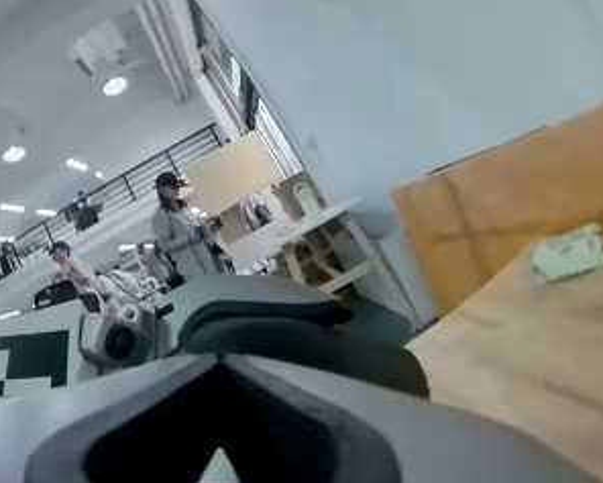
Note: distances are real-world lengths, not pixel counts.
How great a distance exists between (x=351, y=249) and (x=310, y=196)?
28.65 inches

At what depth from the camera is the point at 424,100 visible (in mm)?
1038

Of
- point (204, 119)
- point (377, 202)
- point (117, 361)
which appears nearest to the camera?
point (117, 361)

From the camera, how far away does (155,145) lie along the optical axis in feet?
13.00

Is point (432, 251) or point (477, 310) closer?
point (477, 310)

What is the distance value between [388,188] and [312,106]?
2.344 feet

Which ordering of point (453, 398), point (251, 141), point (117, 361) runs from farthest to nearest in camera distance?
point (251, 141), point (453, 398), point (117, 361)

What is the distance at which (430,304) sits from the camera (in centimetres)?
151.3

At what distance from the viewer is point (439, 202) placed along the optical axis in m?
1.16

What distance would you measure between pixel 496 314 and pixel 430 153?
0.73 m

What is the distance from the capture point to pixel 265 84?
2.31 meters

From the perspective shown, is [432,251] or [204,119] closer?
[432,251]

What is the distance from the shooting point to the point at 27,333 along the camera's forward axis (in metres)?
0.12

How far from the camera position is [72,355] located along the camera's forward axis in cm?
11.8

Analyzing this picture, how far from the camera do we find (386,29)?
95.7 cm

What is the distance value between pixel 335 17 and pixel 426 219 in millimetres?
924

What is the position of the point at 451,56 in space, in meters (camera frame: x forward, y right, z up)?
(0.815, 0.474, 0.528)

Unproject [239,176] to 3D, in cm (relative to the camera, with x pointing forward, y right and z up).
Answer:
(318.0, -65.0, 69.6)

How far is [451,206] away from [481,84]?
1.449 ft

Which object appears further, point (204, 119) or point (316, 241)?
point (204, 119)

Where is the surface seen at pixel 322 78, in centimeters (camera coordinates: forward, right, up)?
(154.5, 14.6, 87.0)

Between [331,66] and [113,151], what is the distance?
3.72 metres

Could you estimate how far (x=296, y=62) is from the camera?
1.66 m
